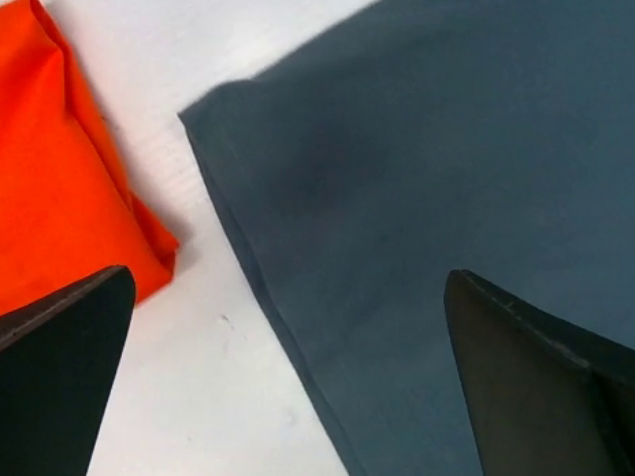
### Give me the direct distance from the spot at (474, 62) to the spot at (149, 207). [centimetres] Format: JSON
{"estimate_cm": 17.1}

### Is the spot at (54, 242) less than 10 cm out from the lens? Format: JSON
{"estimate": false}

### Tell me the distance from the camera to the spot at (474, 62). [centimetres] Format: JSON
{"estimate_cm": 24.6}

### is the spot at (149, 207) nearer to camera compared to the spot at (52, 424)
Format: JSON
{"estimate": false}

### depth of the spot at (448, 431)
[centimetres] Format: JSON
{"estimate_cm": 28.1}

### What's the camera depth reading for the spot at (375, 188)? [centimetres] Format: JSON
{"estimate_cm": 26.0}

### Report the depth value at the spot at (612, 82). [centimetres] Format: JSON
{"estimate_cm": 24.6}

